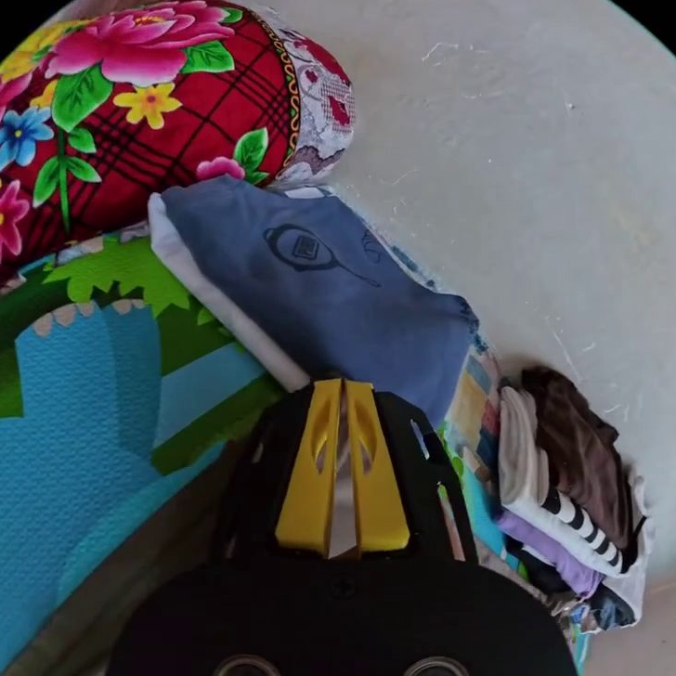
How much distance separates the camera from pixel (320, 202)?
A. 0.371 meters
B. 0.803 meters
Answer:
A
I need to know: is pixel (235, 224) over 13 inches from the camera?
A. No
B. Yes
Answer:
A
